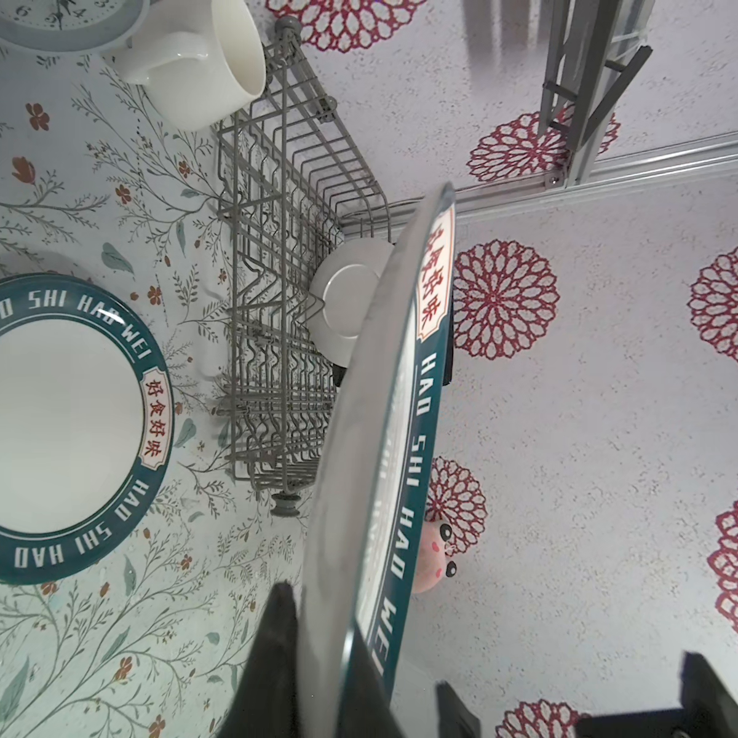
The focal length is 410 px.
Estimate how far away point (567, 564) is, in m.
0.673
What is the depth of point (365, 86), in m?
0.508
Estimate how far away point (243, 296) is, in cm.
46.6
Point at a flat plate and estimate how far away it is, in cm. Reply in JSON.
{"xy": [42, 428], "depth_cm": 26.1}
